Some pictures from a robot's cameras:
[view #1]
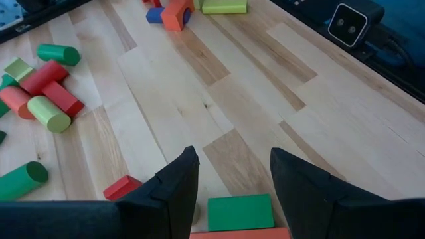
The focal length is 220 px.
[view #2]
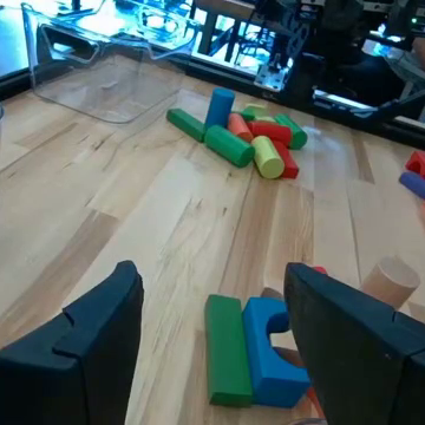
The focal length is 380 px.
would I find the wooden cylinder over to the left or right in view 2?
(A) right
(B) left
A
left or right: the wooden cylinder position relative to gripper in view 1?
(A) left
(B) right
A
